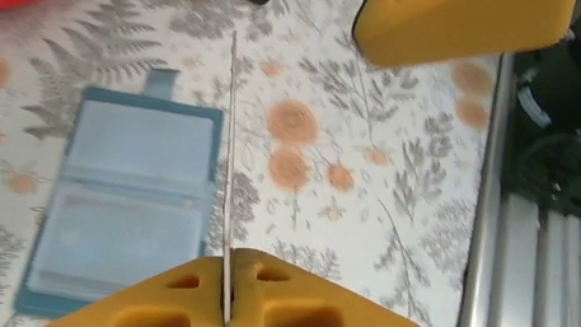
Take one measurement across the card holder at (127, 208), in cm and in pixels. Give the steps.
Real span ≈ 10.1 cm
Edges: (57, 182), (205, 231)
Span in pixels = √((205 − 57)² + (231 − 182)²) = 156 px
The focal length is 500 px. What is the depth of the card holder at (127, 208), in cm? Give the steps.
Distance from the camera = focal length × real span ÷ span in pixels = 500 × 10.1 ÷ 156 = 32.4 cm
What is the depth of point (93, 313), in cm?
6.9
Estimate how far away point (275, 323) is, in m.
0.071
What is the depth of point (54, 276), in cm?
29.0
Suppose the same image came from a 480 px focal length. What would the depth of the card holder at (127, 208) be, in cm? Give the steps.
Distance from the camera = focal length × real span ÷ span in pixels = 480 × 10.1 ÷ 156 = 31.1 cm
